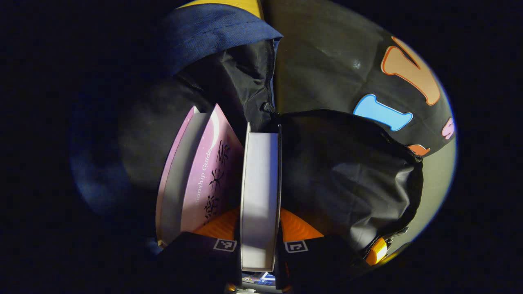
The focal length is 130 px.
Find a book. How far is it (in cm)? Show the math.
Position in the image: (262, 157)
Opposite edges: (241, 197), (280, 199)
Size in the image = √((280 - 241)² + (199 - 197)²) = 39 px
Actual size ≈ 2.9 cm
Distance = focal length × actual size / size in the image = 130 × 2.9 / 39 = 9.7 cm
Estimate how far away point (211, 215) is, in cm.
10.2
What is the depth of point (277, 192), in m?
0.094
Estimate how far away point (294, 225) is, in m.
0.087
